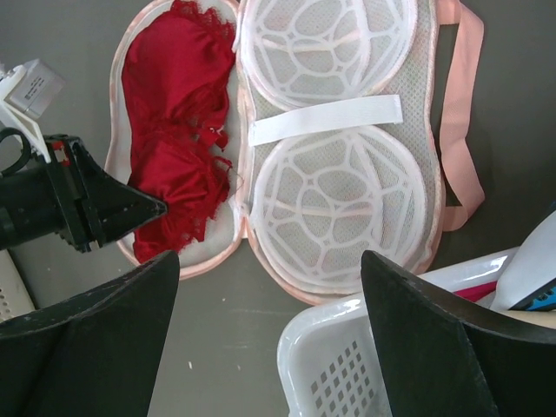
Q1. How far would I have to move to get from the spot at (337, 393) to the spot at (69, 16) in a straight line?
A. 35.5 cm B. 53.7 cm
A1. B

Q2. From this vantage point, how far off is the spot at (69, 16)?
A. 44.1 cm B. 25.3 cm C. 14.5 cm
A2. A

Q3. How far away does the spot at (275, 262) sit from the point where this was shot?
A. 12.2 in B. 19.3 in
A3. A

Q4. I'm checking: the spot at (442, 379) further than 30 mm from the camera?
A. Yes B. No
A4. A

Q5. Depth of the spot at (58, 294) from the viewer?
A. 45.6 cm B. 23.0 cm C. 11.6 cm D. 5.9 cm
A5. A

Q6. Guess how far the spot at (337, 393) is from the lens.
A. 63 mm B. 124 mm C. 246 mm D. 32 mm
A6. C

